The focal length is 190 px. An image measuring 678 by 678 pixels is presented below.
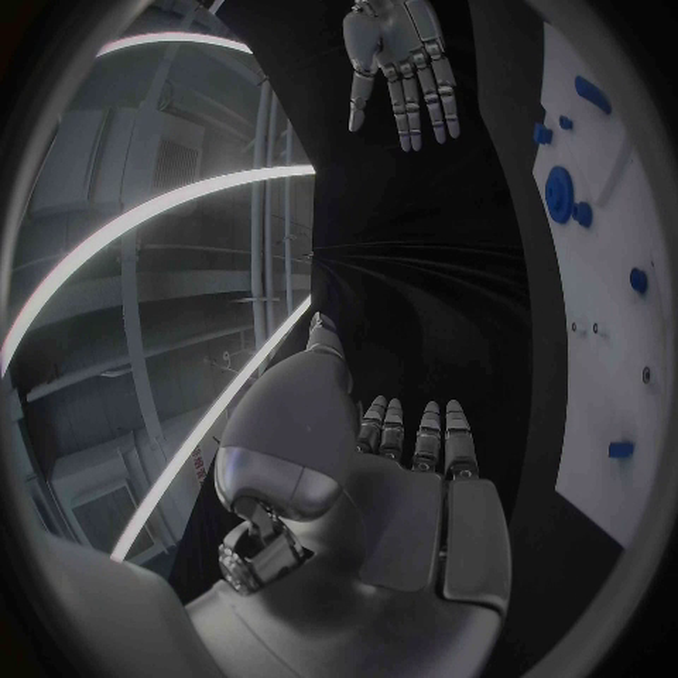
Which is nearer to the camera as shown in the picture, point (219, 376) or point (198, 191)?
point (198, 191)

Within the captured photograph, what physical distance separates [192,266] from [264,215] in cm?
100.7

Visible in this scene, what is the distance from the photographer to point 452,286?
0.802 metres

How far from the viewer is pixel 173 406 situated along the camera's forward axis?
177.1 centimetres

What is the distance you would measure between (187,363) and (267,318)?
3.735 ft

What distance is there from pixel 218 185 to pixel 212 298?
3.935 ft

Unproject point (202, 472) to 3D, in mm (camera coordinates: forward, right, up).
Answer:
(1773, -1692, -1283)

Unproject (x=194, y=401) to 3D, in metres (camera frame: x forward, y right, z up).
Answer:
(2.011, -1.904, -0.633)

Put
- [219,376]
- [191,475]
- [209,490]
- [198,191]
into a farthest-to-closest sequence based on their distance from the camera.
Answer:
[219,376], [191,475], [198,191], [209,490]

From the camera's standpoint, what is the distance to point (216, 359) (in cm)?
223.4

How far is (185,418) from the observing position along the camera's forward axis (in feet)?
6.251

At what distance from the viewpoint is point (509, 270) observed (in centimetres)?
66.3

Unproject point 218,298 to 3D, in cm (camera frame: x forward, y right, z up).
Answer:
(209.5, -154.2, 41.6)

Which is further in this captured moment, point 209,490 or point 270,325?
point 270,325

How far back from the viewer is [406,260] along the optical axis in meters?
0.976

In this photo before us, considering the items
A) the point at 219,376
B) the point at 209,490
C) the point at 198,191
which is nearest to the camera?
the point at 209,490

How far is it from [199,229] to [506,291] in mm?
2789

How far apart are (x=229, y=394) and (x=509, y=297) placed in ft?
6.177

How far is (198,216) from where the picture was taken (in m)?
1.737

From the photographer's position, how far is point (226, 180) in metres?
1.204

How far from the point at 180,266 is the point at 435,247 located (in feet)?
7.855

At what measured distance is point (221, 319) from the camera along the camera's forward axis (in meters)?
2.148
